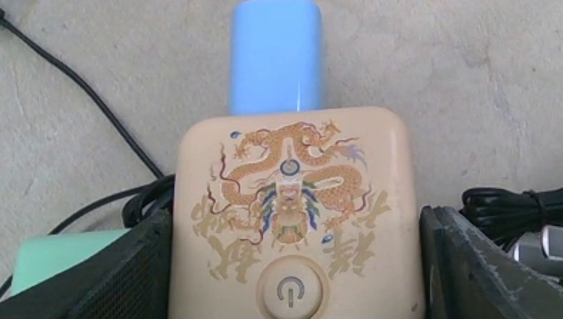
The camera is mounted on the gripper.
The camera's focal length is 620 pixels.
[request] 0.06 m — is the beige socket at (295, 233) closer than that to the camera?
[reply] no
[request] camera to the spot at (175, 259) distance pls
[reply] 140 mm
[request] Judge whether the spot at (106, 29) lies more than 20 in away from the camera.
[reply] no
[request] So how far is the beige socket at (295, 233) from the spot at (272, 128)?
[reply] 26 mm
